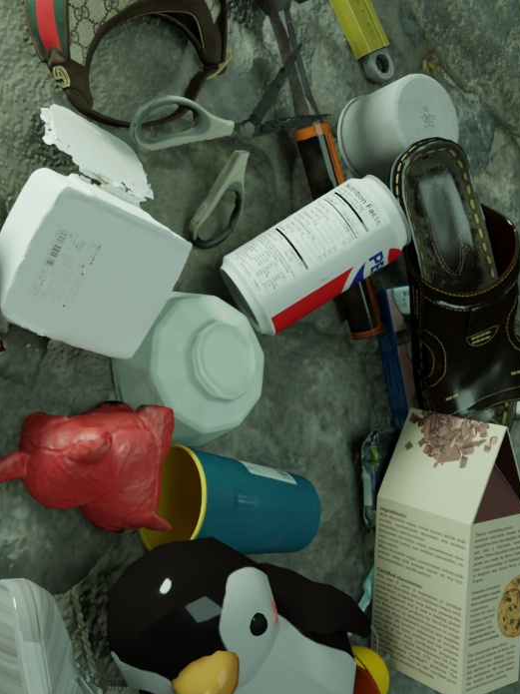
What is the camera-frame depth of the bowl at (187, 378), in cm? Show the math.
Edges: (218, 298), (133, 407)
True size parallel to the image plane ≈ 10.0 cm
Size in pixels = √((218 - 133)² + (407 - 298)²) = 138 px
Focal length ≈ 920 px
Depth = focal length × true size / size in pixels = 920 × 10.0 / 138 = 66.7 cm
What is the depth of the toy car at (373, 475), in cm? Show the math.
Edges: (393, 426), (366, 527)
True size parallel to the image plane ≈ 8.7 cm
Size in pixels = √((393 - 366)² + (527 - 426)²) = 105 px
Depth = focal length × true size / size in pixels = 920 × 8.7 / 105 = 76.2 cm
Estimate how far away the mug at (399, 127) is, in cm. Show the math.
Edges: (340, 159), (448, 93)
True size parallel to the image plane ≈ 11.1 cm
Size in pixels = √((448 - 340)² + (159 - 93)²) = 127 px
Depth = focal length × true size / size in pixels = 920 × 11.1 / 127 = 80.4 cm
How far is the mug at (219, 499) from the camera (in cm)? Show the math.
Edges: (160, 494), (316, 534)
True size parallel to the image plane ≈ 11.6 cm
Size in pixels = √((316 - 160)² + (534 - 494)²) = 161 px
Depth = focal length × true size / size in pixels = 920 × 11.6 / 161 = 66.3 cm
